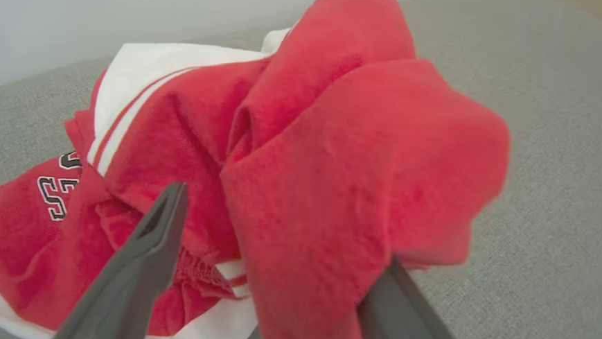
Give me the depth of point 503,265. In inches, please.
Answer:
8.6
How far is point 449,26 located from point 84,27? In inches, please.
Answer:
18.1
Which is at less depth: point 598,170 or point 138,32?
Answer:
point 598,170
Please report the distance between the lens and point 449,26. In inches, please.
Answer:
17.8
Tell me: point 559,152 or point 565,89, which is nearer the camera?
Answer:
point 559,152
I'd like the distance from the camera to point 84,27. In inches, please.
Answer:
15.9
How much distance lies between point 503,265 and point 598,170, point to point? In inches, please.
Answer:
7.6
